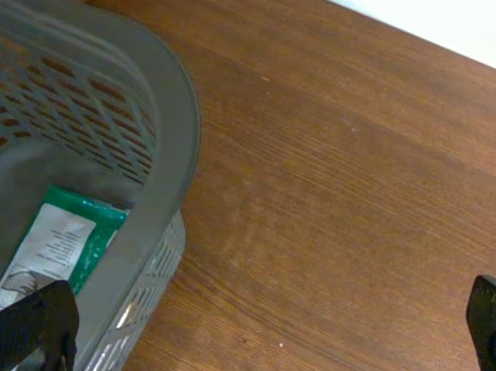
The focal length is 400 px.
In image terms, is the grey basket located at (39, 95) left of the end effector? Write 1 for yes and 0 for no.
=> 1
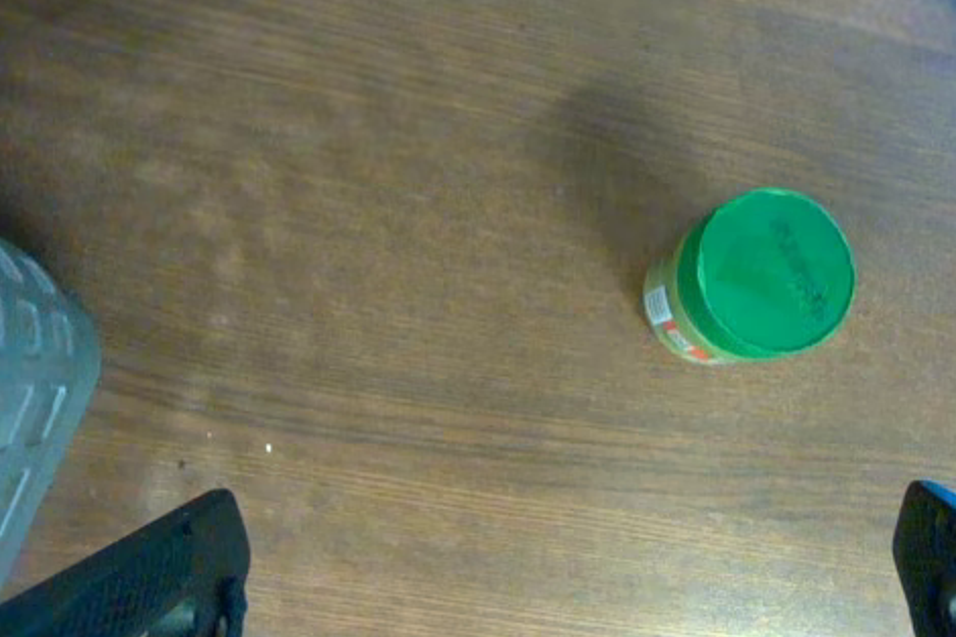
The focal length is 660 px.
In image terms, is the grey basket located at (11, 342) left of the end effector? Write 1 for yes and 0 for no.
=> 1
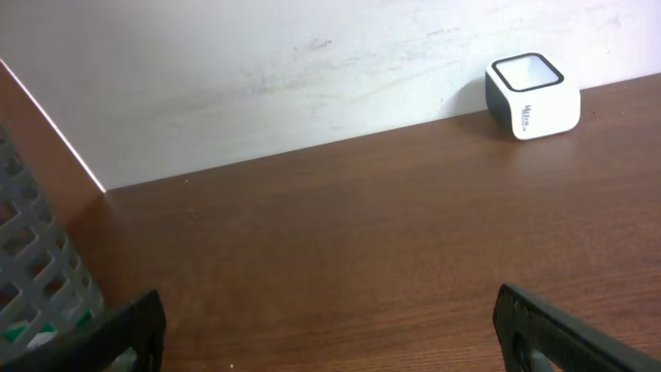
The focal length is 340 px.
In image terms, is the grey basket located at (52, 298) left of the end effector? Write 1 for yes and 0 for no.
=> 1
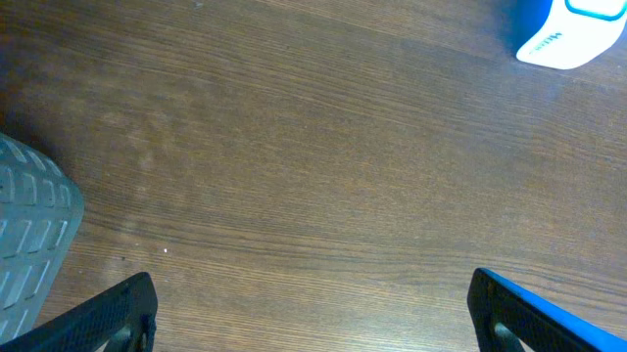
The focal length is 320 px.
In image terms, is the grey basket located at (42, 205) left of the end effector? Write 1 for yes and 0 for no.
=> 1
